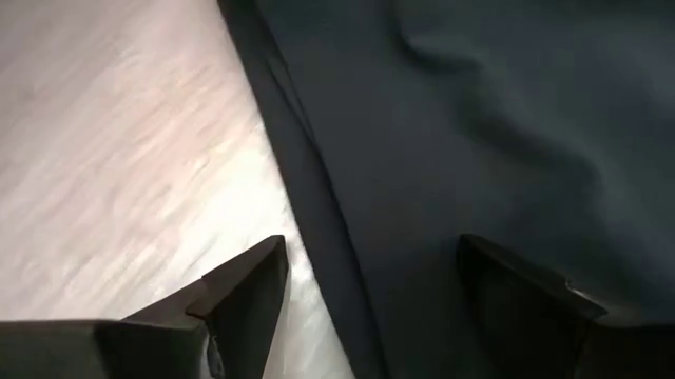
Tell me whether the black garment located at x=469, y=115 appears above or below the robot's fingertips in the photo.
above
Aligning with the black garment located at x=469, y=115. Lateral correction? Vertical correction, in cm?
3.6 to the right and 4.0 up
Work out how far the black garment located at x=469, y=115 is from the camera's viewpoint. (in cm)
12.2
